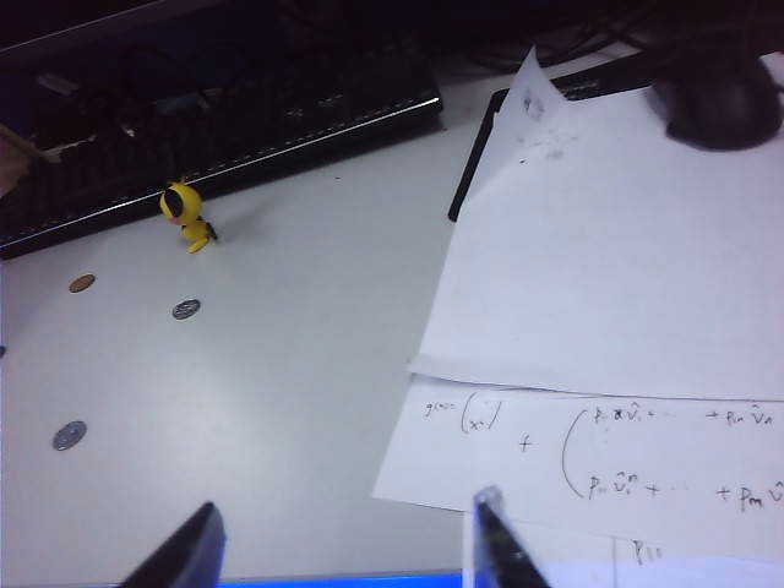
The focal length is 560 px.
Question: How far is the brassy coin from the end effector fingertips? Reply in plain English.
Answer: The gap is 16.8 inches.

Question: how far do the fingers have to go forward to get to the doll
Reply in plain English.
Answer: 12.5 inches from the fingertips.

Question: Check whether the black mouse lies right of the TCP.
Answer: yes

Question: how far sideways is the doll from the tool tip
Reply in plain English.
Answer: Roughly 6.1 inches left for the doll.

Question: What is the depth value of the black mouse? Reply in plain English.
Answer: The black mouse sits about 13.9 inches away.

